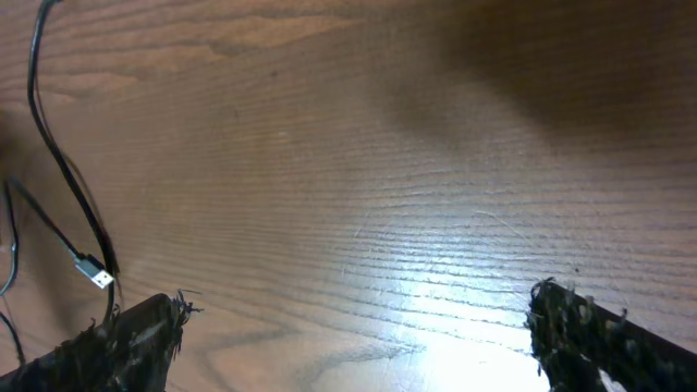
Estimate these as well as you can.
Please tell me the depth of point column 423, row 250 as seen from the camera. Answer in centimeters. Reply in plain English. Point column 423, row 250 sits about 18.7 cm away.
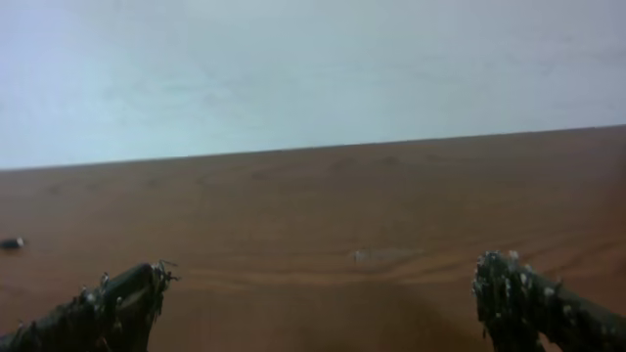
Please tell me the depth of point column 162, row 145 as seen from the camera. Answer in centimeters. Reply in plain English. Point column 162, row 145 sits about 64.4 cm away.
